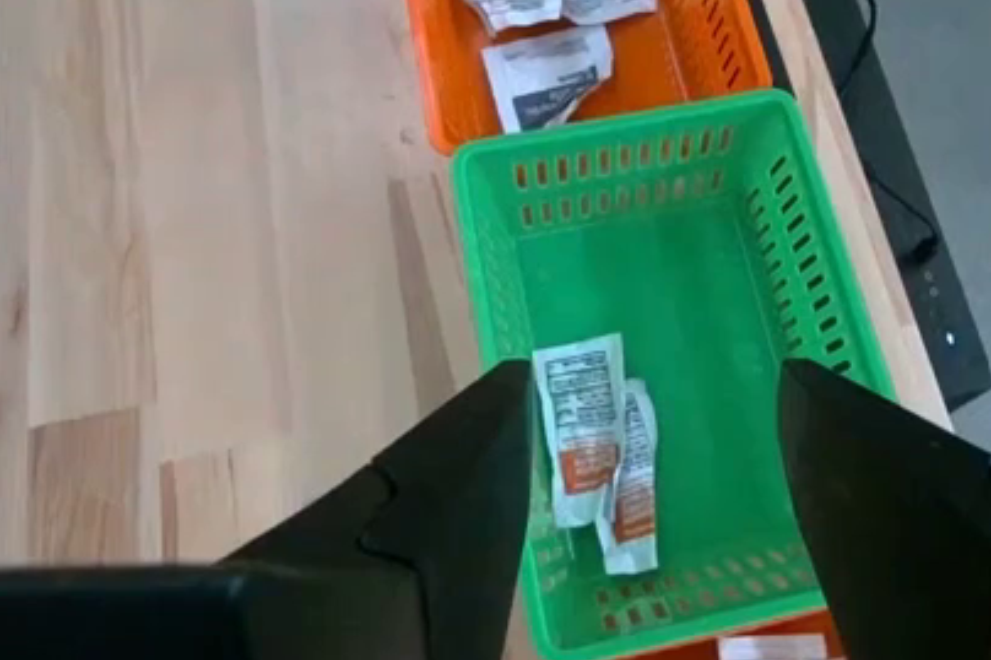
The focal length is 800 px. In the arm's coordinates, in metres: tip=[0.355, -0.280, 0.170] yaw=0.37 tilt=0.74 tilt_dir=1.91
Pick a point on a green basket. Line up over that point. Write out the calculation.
Green basket: at (822, 278)
Where the gripper would land: (612, 495)
Offset right in the image ≈ 0.067 m
Offset up in the image ≈ 0.064 m
Image right, in the arm's axes = (cos(yaw), sin(yaw)) = (cos(0.37), sin(0.37)) = (0.932, 0.362)
Image up, in the arm's axes = (-sin(yaw), cos(yaw)) = (-0.362, 0.932)
Move = offset right × image right + offset up × image up = 0.067 × (0.932, 0.362) + 0.064 × (-0.362, 0.932) = (0.039, 0.084) m
New position = tip + move = (0.355, -0.280) + (0.039, 0.084) = (0.394, -0.196) m
Length of the move = √(0.039² + 0.084²) = 0.093 m
Lined up before the move (within 0.02 m)? 0.093 ≥ 0.02, so no
